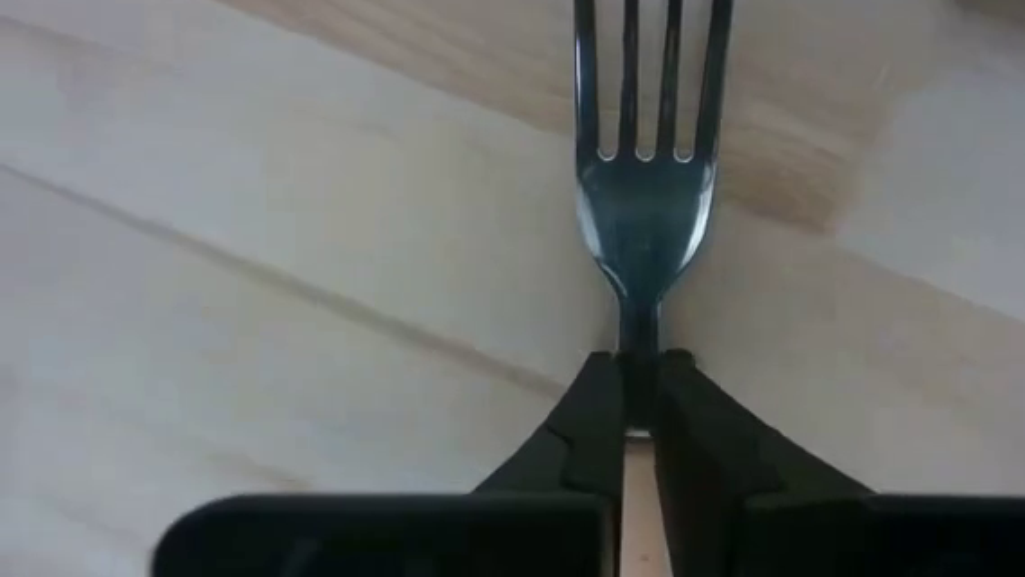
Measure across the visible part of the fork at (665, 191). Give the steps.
True size ≈ 2.2 cm
Edges: (579, 191), (712, 191)
Size in pixels = 712 - 579 = 133 px
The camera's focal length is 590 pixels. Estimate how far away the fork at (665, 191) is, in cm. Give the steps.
Depth = focal length · true size / size in pixels = 590 · 2.2 / 133 = 9.8 cm
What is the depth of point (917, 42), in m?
0.091
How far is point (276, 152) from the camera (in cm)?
10.6
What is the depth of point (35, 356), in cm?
12.2
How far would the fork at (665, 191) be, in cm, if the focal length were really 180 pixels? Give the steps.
Depth = focal length · true size / size in pixels = 180 · 2.2 / 133 = 3.0 cm
